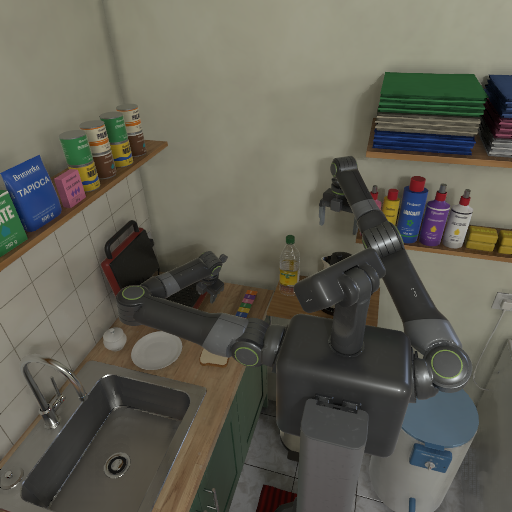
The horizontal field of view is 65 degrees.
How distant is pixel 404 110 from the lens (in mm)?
1046

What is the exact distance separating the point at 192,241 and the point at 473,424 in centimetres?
142.2

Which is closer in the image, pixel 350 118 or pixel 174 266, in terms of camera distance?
pixel 350 118

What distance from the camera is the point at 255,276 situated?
193.2 centimetres

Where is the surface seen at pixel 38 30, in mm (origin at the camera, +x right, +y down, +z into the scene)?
(-640, -664, 1181)

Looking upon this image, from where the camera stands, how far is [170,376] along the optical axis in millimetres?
1504

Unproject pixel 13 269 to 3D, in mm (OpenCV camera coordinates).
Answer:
(-729, 41, 1207)

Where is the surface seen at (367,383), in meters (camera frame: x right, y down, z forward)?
(0.230, 0.263, 0.829)

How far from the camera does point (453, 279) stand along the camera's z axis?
5.364 ft

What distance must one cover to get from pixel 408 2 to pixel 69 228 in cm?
129.6

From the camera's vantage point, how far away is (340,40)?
50.17 inches

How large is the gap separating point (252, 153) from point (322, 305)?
37.68 inches

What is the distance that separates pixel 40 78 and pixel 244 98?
0.660m

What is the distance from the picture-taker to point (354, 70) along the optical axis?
1311 mm

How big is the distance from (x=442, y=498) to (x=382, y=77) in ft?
5.999

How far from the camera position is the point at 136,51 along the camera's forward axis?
58.37 inches

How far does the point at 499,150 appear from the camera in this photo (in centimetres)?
104.7

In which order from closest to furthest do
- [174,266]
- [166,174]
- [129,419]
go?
[129,419] → [166,174] → [174,266]

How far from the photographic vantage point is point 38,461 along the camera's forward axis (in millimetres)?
1252

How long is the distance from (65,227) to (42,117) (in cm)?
36.2

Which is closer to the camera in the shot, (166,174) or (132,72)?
(132,72)

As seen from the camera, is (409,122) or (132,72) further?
(132,72)

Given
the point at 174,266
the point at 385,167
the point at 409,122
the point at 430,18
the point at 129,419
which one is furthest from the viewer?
the point at 174,266
